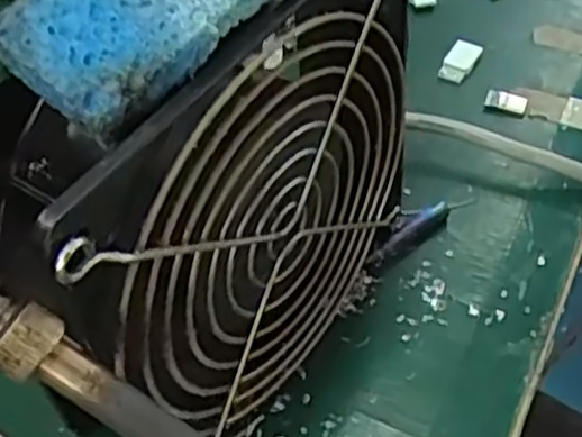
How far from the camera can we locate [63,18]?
15.9 cm

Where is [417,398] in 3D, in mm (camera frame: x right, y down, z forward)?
(38, 53, 245)

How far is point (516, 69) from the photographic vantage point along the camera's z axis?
1.093ft

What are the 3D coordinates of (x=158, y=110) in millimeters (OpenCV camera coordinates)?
(-25, -21, 161)

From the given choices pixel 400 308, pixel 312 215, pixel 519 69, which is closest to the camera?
pixel 312 215

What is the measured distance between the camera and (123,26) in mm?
159

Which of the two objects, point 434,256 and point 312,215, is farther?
point 434,256

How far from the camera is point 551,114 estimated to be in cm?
31.2

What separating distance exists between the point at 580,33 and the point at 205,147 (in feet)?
0.775

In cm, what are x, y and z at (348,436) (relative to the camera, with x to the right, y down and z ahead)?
(1.7, 6.3, 23.9)

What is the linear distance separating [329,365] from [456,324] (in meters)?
0.043

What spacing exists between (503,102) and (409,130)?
0.044 m

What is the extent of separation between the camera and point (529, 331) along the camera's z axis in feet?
0.836

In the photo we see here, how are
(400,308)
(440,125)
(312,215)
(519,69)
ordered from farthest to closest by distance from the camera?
(519,69), (440,125), (400,308), (312,215)

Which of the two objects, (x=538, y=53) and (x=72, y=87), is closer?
(x=72, y=87)

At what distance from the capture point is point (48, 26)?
0.520 feet

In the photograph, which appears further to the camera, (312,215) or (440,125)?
(440,125)

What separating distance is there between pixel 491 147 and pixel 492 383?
89 mm

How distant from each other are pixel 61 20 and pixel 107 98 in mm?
21

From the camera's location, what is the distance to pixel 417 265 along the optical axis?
0.274 metres

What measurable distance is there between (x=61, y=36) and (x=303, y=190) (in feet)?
0.246

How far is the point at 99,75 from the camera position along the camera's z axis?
0.153 metres

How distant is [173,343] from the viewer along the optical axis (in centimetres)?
18.8
